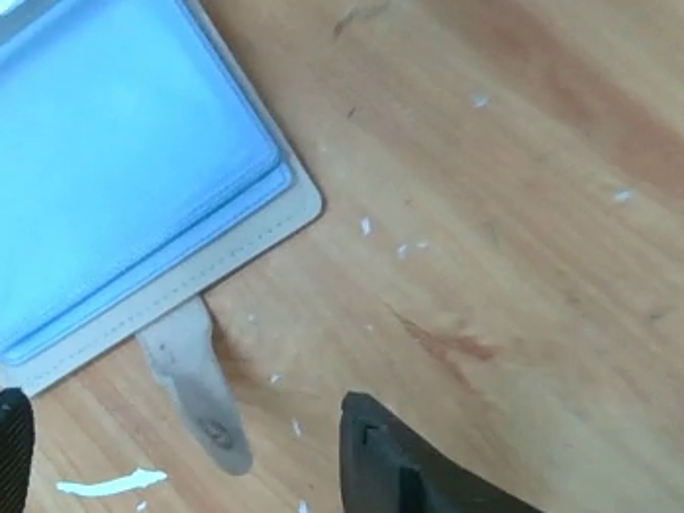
Pixel [245, 228] sits 0.219 m from the camera.
Pixel [347, 435] is at a depth of 0.139 m.
The distance from the camera to pixel [330, 269] is 0.218 m.
From pixel [577, 441] to pixel [342, 192] it is 0.082 m.
Pixel [637, 253] appears at a camera distance of 0.205 m.
A string stretched from pixel [347, 435] to pixel [637, 253] would measure 0.098 m.
The direct distance between pixel [245, 228] and pixel [330, 269] works out to 0.024 m.
The picture puts pixel [342, 192] at a depth of 0.218 m.
